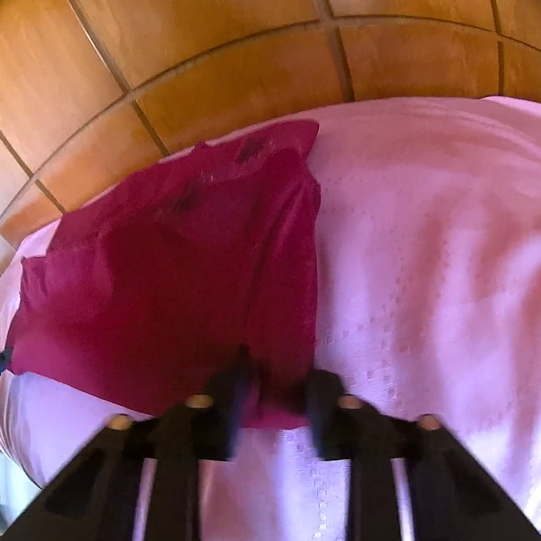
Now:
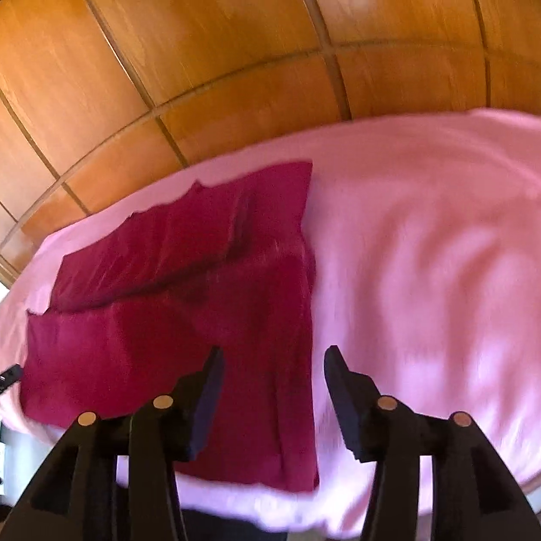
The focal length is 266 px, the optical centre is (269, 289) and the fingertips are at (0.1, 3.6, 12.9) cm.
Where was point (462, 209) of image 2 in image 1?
[497, 197]
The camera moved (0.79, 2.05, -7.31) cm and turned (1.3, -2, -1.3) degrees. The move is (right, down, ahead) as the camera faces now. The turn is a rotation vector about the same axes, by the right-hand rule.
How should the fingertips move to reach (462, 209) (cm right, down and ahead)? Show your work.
In image 1: (497, 197)
Lens distortion: too large to triangulate
Depth ≈ 20.9 cm
Right of the camera ≈ 19.5 cm
Down from the camera ≈ -8.1 cm
From the fingertips = (right, down, depth) - fingertips = (19.5, -8.1, 20.9) - (0.1, 3.6, 12.9) = (19.4, -11.7, 8.0) cm
Between the fingers? no
